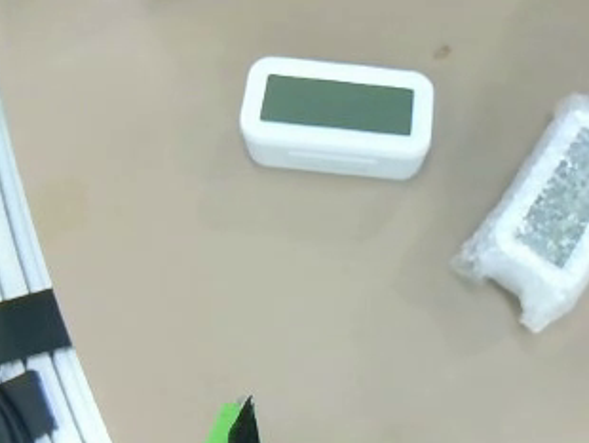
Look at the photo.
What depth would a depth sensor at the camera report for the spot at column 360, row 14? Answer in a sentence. The spot at column 360, row 14 sits about 56.8 cm away.
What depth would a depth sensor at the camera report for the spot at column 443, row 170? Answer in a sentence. The spot at column 443, row 170 sits about 51.6 cm away.
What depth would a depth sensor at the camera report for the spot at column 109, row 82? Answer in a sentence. The spot at column 109, row 82 sits about 55.6 cm away.
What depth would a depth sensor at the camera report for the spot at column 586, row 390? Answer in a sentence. The spot at column 586, row 390 sits about 45.2 cm away.
